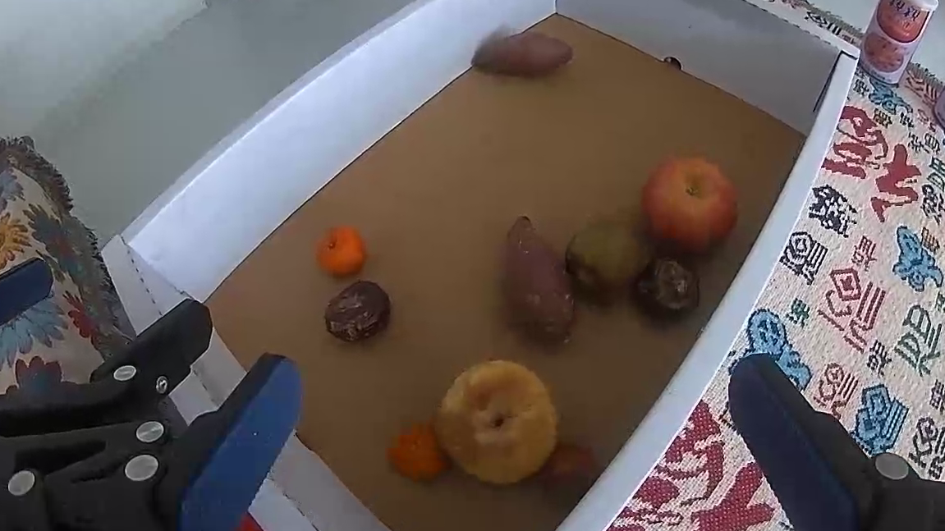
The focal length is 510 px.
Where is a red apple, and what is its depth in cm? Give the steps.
Position in the image: (690, 206)
Edges: (689, 157), (689, 254)
Size in pixels = 254 − 157 = 97 px
Physical size ≈ 6.1 cm
Depth = focal length × physical size / size in pixels = 510 × 6.1 / 97 = 32.1 cm
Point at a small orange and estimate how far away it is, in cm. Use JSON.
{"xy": [417, 454], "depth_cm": 24.3}
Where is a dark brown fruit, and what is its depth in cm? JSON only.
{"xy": [356, 310], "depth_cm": 28.6}
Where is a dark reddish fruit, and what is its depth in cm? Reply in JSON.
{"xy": [569, 460], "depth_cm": 24.1}
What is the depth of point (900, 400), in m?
0.261
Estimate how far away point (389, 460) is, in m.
0.249
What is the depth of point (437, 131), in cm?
39.9
